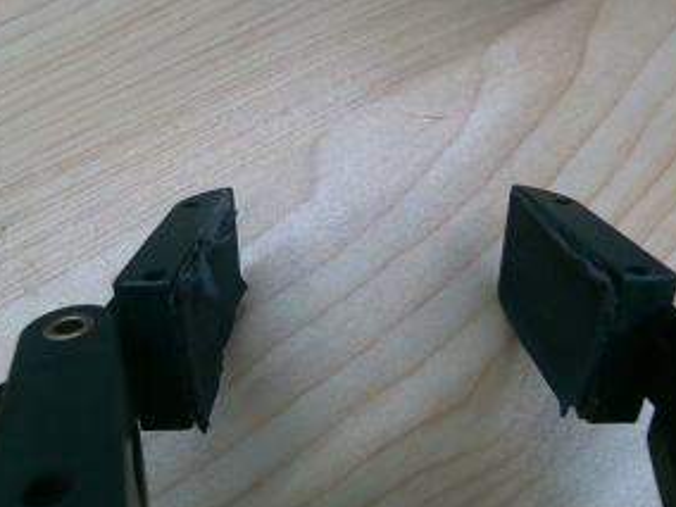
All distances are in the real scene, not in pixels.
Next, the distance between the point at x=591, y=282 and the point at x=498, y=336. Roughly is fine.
0.04 m.
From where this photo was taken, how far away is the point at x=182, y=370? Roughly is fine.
0.07 m.
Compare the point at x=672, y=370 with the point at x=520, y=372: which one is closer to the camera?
The point at x=672, y=370.
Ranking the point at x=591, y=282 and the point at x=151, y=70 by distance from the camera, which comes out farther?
The point at x=151, y=70.
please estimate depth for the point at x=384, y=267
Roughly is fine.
0.11 m.
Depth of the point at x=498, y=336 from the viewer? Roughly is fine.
0.10 m.
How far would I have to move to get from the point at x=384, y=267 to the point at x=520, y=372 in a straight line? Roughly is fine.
0.03 m.
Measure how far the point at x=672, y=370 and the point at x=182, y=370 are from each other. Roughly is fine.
0.06 m.
